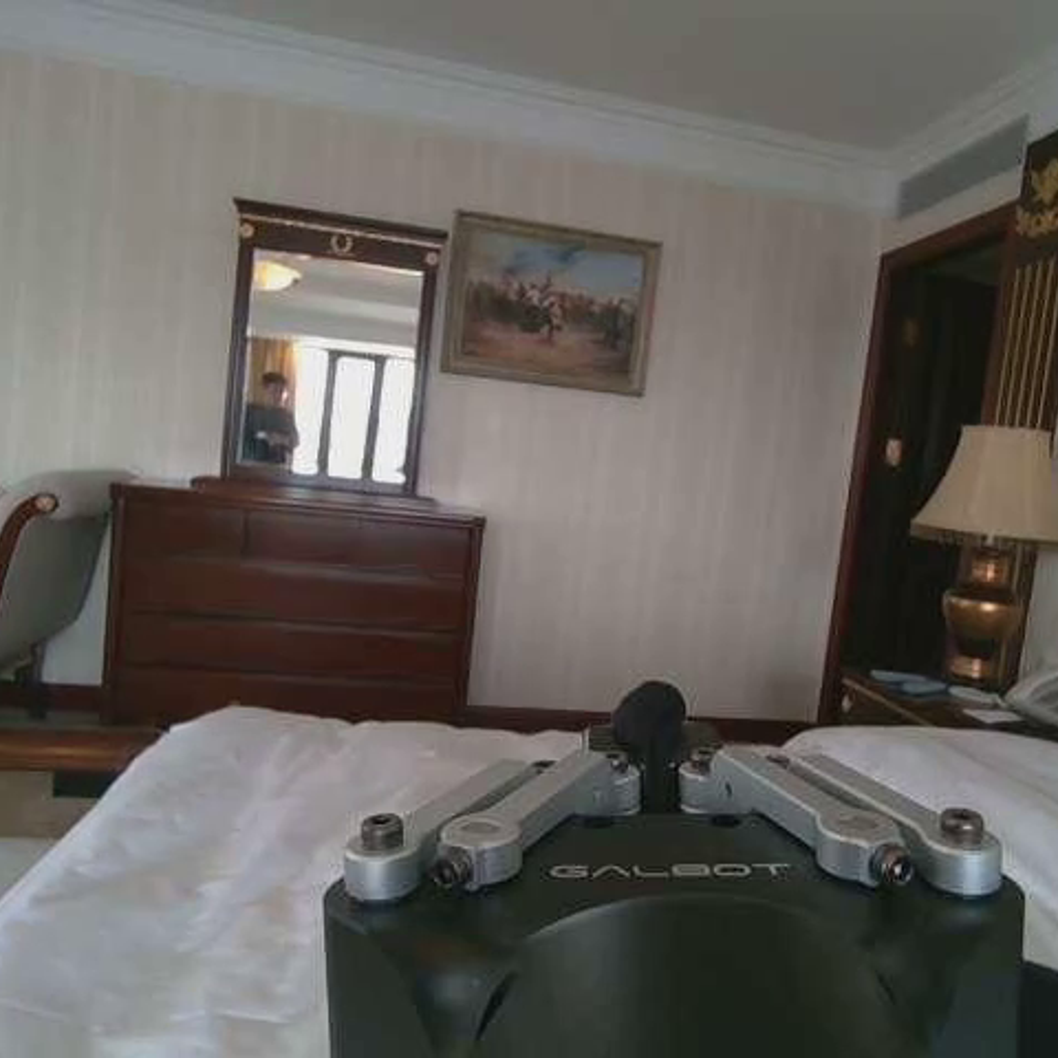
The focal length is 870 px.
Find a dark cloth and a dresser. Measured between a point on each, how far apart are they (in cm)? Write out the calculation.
Dark cloth: at (263, 417), depth ≈ 317.3 cm
Dresser: at (296, 600), depth ≈ 282.7 cm
Difference in the image plane ≈ 68.8 cm
Depth difference = 317.3 − 282.7 = 34.6 cm
Straight-line distance = √(difference in the image plane² + depth difference²) = √(68.8² + 34.6²) = 77.0 cm
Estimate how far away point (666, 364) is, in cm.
351.4
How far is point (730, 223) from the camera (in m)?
3.505
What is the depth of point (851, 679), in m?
2.452
